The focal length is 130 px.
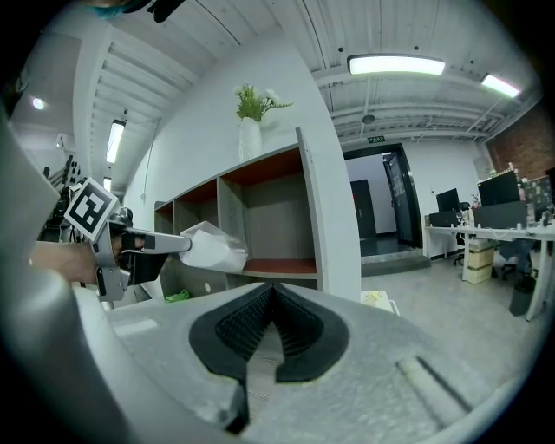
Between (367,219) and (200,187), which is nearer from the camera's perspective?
(200,187)

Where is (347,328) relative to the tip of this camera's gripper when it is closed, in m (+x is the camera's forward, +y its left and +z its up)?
(-0.062, -0.038, 0.005)

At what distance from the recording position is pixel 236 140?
1.654 ft

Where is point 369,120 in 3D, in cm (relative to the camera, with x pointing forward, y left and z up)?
(146.0, -142.3, 153.3)

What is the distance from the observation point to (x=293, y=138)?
397mm

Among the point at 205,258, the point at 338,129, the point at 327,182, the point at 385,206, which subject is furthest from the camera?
the point at 385,206

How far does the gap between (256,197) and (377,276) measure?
2654 millimetres

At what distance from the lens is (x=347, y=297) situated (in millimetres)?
315

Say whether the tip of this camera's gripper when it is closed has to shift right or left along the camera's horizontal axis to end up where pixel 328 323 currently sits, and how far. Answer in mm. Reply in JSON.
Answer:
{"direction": "right", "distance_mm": 31}

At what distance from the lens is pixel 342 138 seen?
2371 millimetres

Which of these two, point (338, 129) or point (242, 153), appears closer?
point (242, 153)

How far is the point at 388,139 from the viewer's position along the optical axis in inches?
79.34

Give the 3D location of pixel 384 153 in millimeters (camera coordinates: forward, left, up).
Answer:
(2560, -2735, 1683)

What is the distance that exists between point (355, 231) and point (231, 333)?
0.350m

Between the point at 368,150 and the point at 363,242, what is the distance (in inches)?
96.98

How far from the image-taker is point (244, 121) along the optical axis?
0.362 m

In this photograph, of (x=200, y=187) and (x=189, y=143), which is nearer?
(x=200, y=187)

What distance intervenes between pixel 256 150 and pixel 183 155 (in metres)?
0.707

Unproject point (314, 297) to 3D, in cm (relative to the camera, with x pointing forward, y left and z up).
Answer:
(7.6, -2.4, -5.0)

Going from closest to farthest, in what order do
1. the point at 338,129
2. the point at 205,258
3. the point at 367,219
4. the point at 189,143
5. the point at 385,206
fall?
the point at 205,258, the point at 189,143, the point at 338,129, the point at 385,206, the point at 367,219

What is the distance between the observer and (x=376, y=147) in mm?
2432

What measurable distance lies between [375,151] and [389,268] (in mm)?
2627

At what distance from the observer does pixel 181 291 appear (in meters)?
0.650

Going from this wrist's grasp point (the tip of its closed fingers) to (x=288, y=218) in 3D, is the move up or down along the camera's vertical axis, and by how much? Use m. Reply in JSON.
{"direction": "up", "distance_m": 0.059}

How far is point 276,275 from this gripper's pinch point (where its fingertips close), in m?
0.180

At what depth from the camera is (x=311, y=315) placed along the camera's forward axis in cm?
6.0
